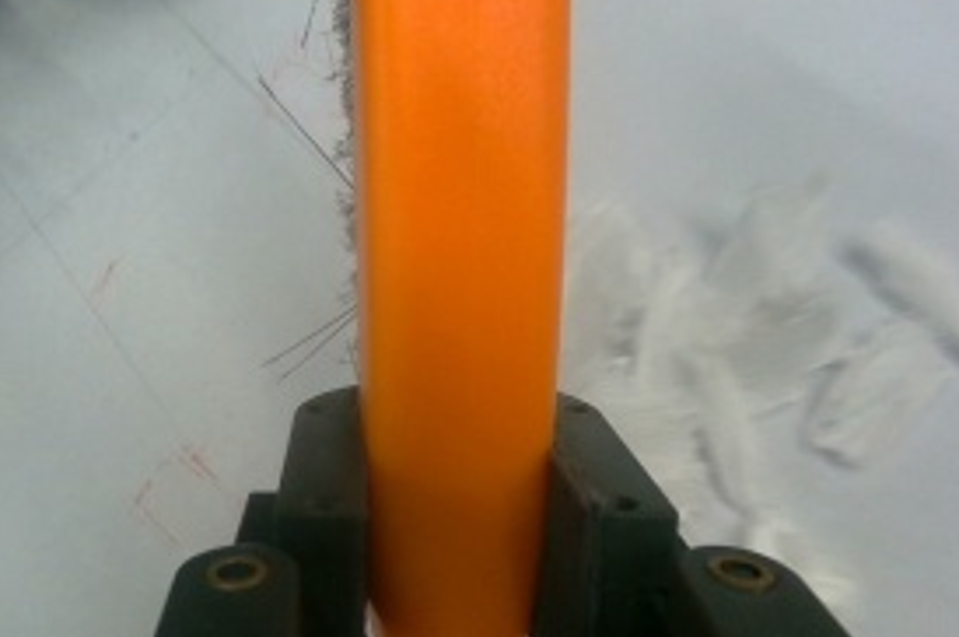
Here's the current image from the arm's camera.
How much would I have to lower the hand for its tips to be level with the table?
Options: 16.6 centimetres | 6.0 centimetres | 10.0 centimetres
10.0 centimetres
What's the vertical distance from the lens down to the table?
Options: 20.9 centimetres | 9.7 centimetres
20.9 centimetres
